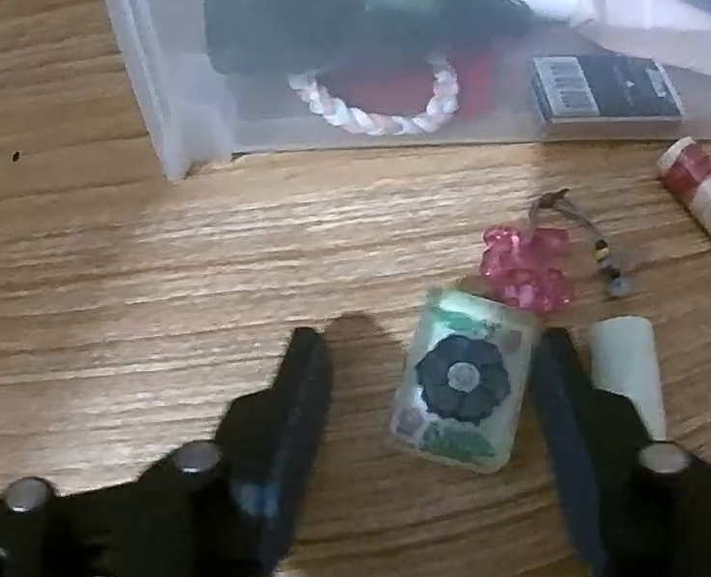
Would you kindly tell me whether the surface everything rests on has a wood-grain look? Yes, it does.
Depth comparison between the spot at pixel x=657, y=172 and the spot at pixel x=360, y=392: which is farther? the spot at pixel x=657, y=172
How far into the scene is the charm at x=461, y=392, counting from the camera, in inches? 4.7 in
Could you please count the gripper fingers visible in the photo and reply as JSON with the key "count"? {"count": 2}
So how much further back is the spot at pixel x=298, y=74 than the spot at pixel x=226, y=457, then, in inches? 1.8 in
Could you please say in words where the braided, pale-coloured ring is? The braided ring is in the translucent plastic container.
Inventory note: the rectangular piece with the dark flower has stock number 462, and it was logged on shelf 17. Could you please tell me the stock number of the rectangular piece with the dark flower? Stock number 462.
